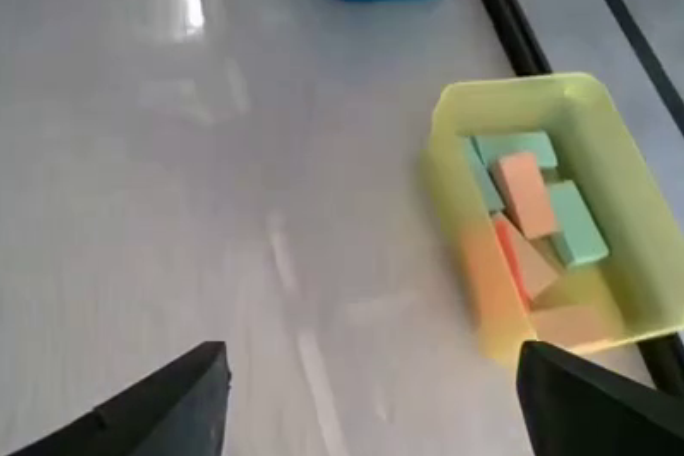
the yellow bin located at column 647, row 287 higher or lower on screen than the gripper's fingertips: higher
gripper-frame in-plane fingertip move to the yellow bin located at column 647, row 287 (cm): 21.2 to the right, 8.0 down
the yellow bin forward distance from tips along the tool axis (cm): 24.9
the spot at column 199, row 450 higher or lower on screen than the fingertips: lower
